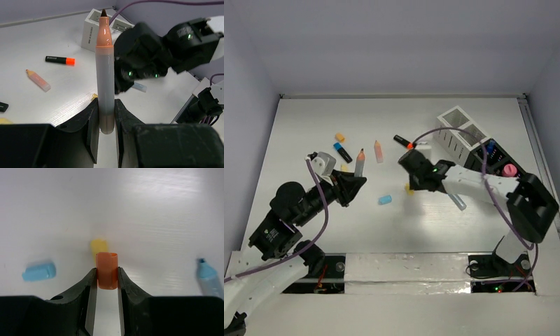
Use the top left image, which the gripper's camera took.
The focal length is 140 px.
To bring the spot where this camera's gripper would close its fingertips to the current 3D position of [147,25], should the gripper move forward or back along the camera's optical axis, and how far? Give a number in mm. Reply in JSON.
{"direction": "forward", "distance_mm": 78}

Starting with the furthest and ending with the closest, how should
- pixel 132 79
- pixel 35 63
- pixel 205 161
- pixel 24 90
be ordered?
1. pixel 35 63
2. pixel 24 90
3. pixel 132 79
4. pixel 205 161

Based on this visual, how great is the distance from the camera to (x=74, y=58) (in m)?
0.55

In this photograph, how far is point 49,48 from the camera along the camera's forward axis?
21.23 inches

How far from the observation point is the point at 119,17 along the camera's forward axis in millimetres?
842

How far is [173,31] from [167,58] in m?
0.06

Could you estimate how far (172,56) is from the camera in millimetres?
238

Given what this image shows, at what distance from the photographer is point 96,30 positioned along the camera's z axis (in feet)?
1.70

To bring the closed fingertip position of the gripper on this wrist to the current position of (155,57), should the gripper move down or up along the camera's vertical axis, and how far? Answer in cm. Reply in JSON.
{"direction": "up", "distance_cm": 6.7}

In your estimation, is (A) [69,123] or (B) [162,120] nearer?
(A) [69,123]

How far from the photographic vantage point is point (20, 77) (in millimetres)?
435

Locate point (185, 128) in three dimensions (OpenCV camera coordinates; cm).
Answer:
(1.9, 1.1, 3.5)

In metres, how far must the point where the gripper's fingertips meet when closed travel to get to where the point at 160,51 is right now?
0.14

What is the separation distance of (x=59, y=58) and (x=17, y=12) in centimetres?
29.6

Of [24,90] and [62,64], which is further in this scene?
[62,64]

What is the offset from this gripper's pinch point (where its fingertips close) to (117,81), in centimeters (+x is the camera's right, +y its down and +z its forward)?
(1.6, -2.7, 18.2)

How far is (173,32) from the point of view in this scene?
24.8 centimetres

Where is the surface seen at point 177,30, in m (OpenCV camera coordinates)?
(0.116, -0.099, 0.244)

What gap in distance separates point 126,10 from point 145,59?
0.79 meters

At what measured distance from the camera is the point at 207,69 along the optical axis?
2.323 feet

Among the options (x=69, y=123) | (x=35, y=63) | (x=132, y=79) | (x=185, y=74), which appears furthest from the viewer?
(x=185, y=74)

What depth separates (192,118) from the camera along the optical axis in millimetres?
531

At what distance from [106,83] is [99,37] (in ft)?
0.11

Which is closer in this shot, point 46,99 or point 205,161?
point 205,161

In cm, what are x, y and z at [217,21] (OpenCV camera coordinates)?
(18.0, -11.2, 23.5)

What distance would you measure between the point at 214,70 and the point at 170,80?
0.26m

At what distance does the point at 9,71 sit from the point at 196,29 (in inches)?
20.51
